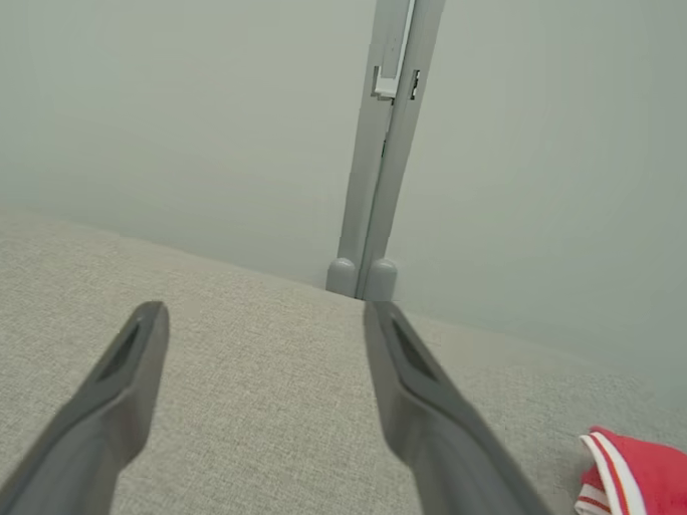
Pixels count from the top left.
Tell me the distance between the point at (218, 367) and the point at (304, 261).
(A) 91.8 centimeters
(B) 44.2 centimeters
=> (B)
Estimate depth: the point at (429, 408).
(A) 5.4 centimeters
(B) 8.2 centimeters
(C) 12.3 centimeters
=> (B)
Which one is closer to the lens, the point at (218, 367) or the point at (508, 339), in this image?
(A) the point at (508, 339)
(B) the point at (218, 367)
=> (B)
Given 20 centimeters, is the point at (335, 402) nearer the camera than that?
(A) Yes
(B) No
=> (B)
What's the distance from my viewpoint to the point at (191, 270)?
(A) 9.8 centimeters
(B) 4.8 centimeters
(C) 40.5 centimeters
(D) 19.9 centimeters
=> (C)
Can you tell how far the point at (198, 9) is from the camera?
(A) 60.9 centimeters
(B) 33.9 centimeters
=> (A)
